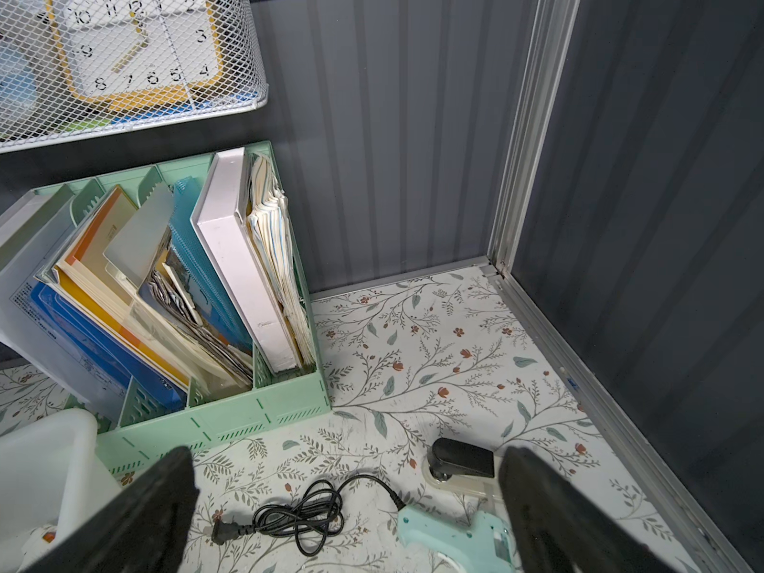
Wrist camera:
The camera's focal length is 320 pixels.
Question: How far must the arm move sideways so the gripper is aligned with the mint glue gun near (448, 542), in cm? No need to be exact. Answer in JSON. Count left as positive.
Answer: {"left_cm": -9}

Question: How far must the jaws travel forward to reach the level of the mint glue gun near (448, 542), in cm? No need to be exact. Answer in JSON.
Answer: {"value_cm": 12}

